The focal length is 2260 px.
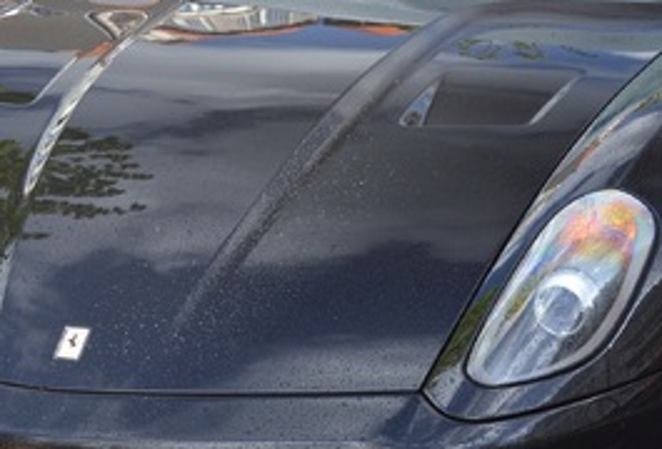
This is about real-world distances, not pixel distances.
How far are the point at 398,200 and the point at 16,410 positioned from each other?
80cm

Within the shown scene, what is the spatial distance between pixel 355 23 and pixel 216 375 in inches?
53.4

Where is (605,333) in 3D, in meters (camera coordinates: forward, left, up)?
(3.82, -0.46, -0.18)

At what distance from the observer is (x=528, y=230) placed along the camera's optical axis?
13.0 ft

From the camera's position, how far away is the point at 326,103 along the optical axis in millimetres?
4418

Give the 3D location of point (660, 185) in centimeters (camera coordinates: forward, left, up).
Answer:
(408, -60, 7)

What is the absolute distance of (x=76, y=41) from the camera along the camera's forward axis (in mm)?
4874

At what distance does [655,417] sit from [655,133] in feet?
2.06

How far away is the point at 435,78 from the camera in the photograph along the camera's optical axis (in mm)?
4545

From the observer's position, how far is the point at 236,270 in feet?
12.9

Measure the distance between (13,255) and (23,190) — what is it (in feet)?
0.65

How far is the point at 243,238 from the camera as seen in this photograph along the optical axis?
4013mm

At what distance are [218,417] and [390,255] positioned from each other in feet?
1.49

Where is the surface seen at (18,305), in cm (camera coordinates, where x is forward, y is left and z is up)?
(391, 54, -14)

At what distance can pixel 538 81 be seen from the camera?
4516 mm

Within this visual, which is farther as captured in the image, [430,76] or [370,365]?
[430,76]

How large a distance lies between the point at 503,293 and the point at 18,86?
49.8 inches

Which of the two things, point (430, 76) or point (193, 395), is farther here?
point (430, 76)

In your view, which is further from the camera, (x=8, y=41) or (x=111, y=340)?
(x=8, y=41)

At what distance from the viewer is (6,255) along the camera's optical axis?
4031mm

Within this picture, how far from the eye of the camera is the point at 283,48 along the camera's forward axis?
15.6 ft
